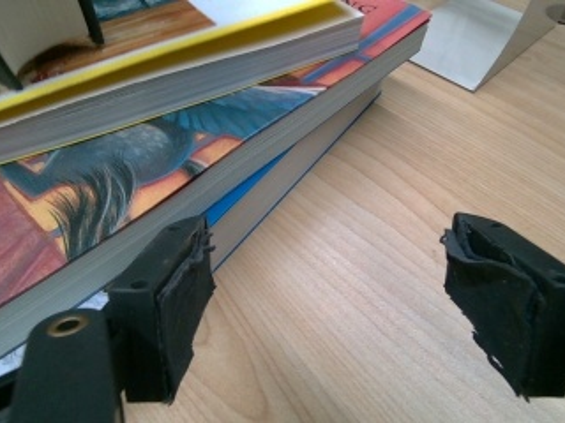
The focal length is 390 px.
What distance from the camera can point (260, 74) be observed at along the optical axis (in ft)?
0.56

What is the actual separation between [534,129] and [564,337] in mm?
209

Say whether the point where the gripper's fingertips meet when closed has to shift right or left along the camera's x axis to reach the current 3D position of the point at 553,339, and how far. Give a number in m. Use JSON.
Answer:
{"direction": "right", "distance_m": 0.035}

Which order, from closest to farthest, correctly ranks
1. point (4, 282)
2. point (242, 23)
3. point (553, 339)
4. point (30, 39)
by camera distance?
point (553, 339), point (4, 282), point (30, 39), point (242, 23)

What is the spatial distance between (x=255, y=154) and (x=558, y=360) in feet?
0.39

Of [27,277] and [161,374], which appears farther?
[27,277]

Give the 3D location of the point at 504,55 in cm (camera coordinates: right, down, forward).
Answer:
(15.0, -10.6, 25.3)

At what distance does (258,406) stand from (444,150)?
16.8 centimetres

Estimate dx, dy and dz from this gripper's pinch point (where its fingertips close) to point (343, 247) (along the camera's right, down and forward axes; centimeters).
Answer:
(1.5, 1.0, 6.7)

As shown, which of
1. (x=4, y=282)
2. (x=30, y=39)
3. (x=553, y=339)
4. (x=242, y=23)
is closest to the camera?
(x=553, y=339)

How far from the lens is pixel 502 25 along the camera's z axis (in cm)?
30.5

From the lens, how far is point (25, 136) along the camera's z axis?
0.14 m

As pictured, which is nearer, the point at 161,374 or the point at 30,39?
the point at 161,374

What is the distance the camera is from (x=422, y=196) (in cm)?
19.8

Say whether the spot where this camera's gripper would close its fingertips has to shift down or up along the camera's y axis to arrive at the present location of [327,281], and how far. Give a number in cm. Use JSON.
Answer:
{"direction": "down", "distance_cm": 2.4}

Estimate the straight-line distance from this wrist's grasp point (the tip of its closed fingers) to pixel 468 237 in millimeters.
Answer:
39

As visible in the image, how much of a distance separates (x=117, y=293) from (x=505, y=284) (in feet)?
0.23

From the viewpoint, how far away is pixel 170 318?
0.233 feet

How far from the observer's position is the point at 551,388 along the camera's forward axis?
0.07 meters

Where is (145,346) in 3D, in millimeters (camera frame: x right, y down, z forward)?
(-24, 24, 68)

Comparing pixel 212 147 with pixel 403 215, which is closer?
pixel 212 147

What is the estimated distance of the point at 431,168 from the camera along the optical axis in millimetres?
211

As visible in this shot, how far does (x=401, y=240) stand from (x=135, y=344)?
0.464 ft

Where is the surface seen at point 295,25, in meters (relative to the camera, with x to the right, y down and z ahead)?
(0.006, -0.083, 0.169)

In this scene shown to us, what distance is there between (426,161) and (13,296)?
7.70 inches

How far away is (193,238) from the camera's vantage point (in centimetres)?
9.0

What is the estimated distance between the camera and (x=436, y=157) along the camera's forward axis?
0.706 feet
